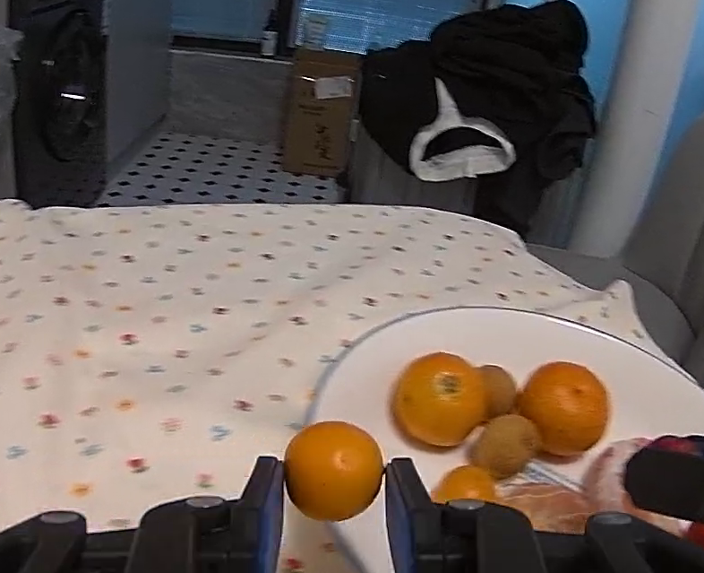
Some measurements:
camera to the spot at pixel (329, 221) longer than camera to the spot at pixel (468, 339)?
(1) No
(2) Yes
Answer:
2
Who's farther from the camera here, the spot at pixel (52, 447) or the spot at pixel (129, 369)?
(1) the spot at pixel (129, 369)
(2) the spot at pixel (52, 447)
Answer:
1
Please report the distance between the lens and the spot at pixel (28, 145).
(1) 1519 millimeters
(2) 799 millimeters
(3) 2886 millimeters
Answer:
1
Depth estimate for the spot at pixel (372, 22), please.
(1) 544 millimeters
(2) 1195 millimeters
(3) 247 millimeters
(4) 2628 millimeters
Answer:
4
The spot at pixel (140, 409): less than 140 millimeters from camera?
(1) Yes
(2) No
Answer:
2
